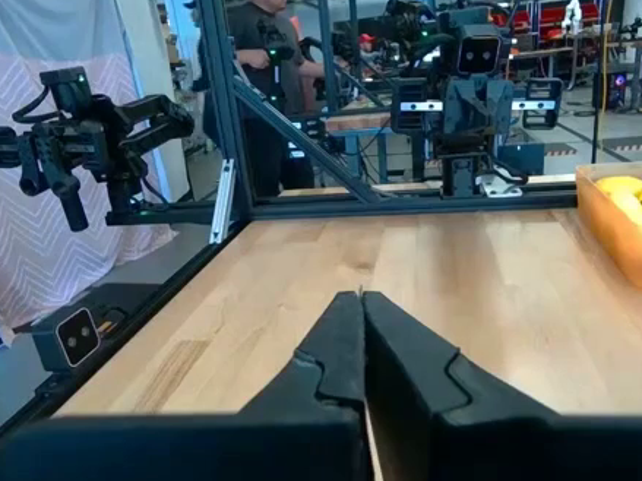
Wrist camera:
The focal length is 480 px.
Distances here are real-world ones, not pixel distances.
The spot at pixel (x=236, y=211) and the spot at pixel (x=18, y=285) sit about 191.2cm from each other.
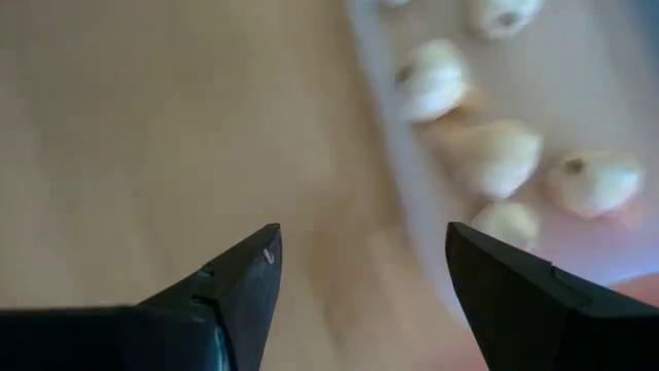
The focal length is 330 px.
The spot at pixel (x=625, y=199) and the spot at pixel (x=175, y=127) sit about 27.9cm from each other.
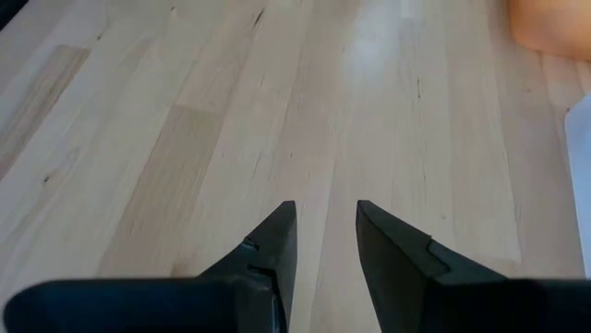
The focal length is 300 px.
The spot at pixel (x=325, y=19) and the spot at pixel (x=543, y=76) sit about 21.9cm from each other.
